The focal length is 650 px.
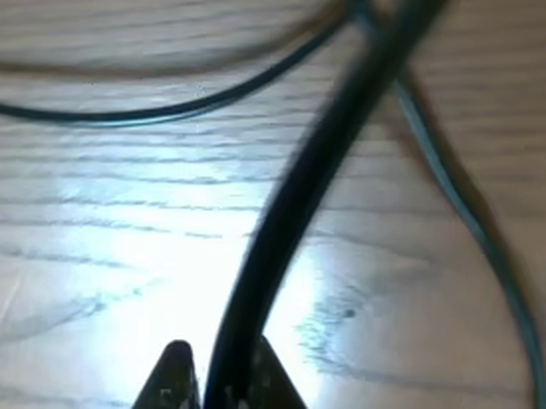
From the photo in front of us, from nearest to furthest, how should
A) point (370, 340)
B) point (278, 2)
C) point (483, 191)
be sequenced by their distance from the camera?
point (278, 2)
point (483, 191)
point (370, 340)

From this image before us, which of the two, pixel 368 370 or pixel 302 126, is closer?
pixel 302 126

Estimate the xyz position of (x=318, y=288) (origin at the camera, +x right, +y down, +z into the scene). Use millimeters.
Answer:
(15, 29, 229)

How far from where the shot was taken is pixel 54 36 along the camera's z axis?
7.69 inches

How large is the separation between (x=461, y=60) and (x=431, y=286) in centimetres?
7.7

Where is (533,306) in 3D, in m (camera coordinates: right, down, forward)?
(0.087, 0.034, 0.229)

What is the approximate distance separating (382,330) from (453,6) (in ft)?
0.367

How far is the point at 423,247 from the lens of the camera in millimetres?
222

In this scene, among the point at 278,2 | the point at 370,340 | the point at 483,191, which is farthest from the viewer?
the point at 370,340

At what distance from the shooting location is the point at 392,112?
203 millimetres

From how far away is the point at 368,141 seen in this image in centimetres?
20.7

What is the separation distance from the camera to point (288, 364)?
9.53 inches

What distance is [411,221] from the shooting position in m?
0.218

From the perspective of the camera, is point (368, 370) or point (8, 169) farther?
point (368, 370)

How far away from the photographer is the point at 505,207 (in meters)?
0.215

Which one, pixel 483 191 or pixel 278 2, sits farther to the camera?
pixel 483 191

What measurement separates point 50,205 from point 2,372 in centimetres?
7.8

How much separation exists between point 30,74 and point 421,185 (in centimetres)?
13.1

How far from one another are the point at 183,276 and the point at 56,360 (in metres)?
0.065

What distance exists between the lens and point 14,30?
195 mm

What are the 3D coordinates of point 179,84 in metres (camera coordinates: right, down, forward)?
(-0.030, -0.038, 0.201)

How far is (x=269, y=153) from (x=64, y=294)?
0.094 m

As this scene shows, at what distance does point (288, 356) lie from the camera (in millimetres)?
241
